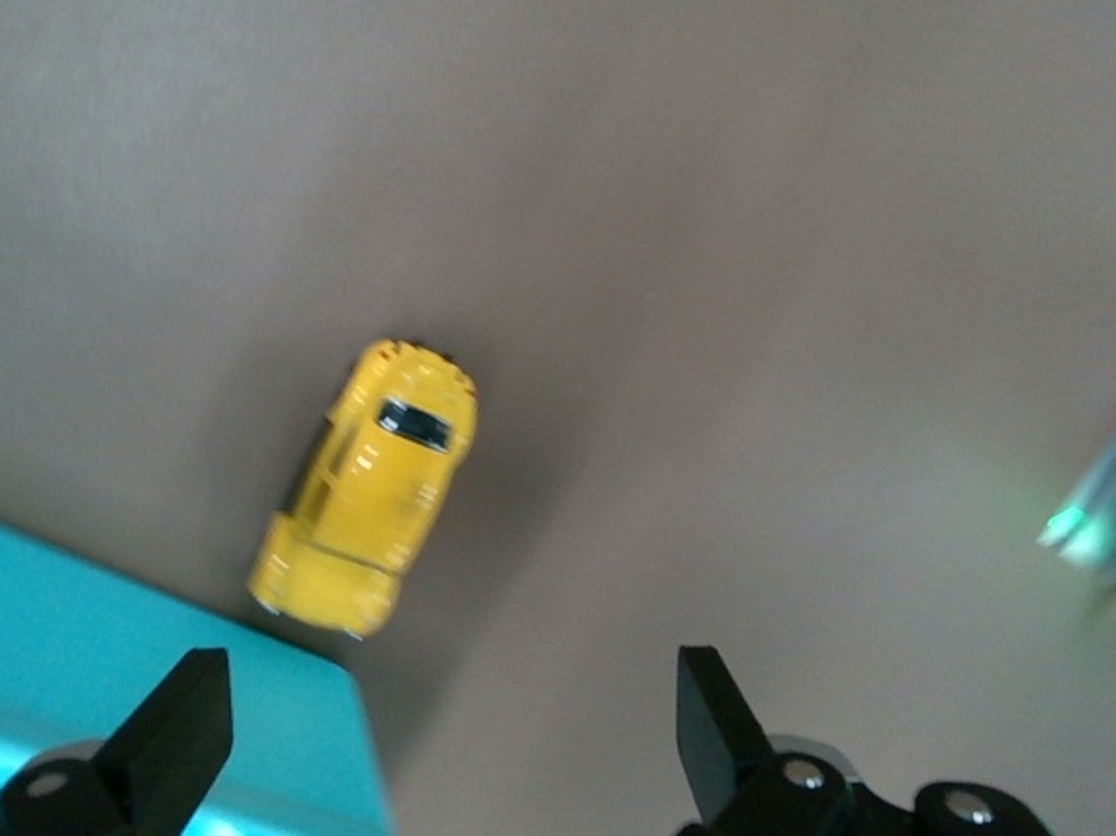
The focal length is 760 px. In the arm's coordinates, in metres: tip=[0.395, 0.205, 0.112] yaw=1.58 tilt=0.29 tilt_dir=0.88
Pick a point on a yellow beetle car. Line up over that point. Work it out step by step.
Yellow beetle car: at (355, 517)
Where the gripper would land: (412, 503)
Offset right in the picture ≈ -0.018 m
Offset up in the picture ≈ -0.002 m
Picture right, in the arm's axes = (cos(yaw), sin(yaw)) = (cos(1.58), sin(1.58)) = (-0.009, 1.000)
Picture up, in the arm's axes = (-sin(yaw), cos(yaw)) = (-1.000, -0.009)
Move = offset right × picture right + offset up × picture up = -0.018 × (-0.009, 1.000) + (-0.002) × (-1.000, -0.009) = (0.002, -0.018) m
New position = tip + move = (0.395, 0.205) + (0.002, -0.018) = (0.397, 0.187) m
Length of the move = √(0.002² + (-0.018)²) = 0.018 m
Lined up already (within 0.02 m)? 0.018 < 0.02, so yes
